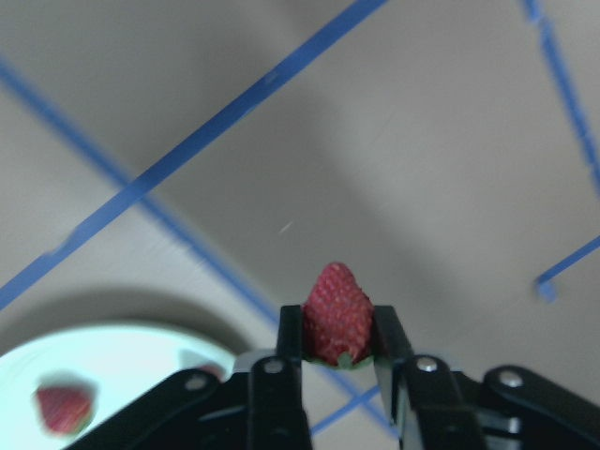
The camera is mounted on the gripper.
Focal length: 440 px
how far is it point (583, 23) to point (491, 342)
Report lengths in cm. 22.8 cm
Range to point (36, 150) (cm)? 21.7 cm
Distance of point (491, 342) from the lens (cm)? 34.3 cm
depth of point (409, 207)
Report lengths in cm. 27.4 cm
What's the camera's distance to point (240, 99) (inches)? 8.9 in
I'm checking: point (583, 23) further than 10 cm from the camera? Yes
